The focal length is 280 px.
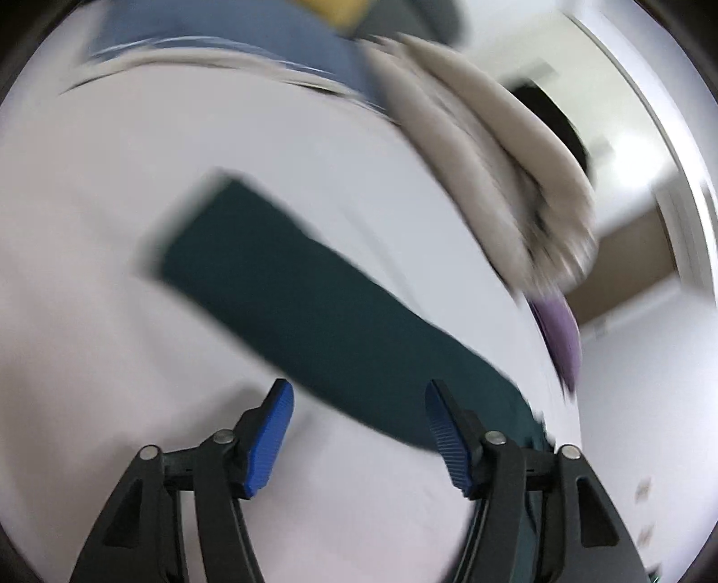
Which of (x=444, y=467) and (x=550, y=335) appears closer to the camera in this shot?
(x=444, y=467)

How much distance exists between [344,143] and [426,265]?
21.2 centimetres

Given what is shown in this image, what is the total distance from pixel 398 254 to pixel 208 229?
8.19 inches

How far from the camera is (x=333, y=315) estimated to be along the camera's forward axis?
18.1cm

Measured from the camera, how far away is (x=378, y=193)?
1.164 ft

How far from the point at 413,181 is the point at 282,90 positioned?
0.288 metres

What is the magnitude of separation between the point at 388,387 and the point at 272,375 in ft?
0.279

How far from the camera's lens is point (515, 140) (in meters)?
0.534

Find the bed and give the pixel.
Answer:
(110,337)

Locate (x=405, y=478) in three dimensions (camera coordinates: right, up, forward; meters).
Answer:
(0.035, -0.138, 0.169)

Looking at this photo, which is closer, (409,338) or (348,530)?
(348,530)

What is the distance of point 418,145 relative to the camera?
2.075ft

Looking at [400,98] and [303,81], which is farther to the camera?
[400,98]

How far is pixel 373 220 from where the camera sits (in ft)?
1.009

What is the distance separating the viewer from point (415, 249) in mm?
346

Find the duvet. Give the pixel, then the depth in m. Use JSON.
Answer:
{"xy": [493, 165], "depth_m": 0.587}

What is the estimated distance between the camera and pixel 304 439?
0.138 meters

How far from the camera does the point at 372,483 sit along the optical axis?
150 millimetres

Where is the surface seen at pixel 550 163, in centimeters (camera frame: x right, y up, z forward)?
(45.6, 31.6, 49.2)
